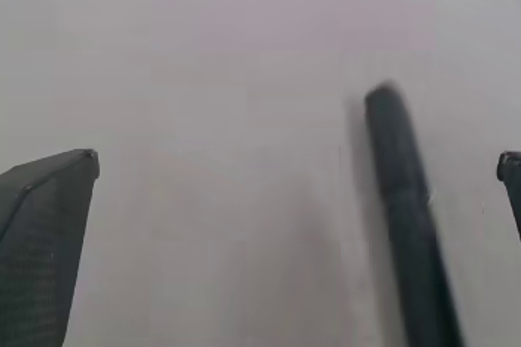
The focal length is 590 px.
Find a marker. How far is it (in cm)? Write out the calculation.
Pixel: (410, 240)
Edge pixels: (398, 289), (447, 279)
Size in the image = √((447 - 398)² + (289 - 279)²) = 50 px
True size ≈ 1.1 cm
Depth = focal length × true size / size in the image = 590 × 1.1 / 50 = 13.0 cm
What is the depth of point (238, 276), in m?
0.118
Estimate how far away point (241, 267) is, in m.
0.120
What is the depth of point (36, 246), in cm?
7.6
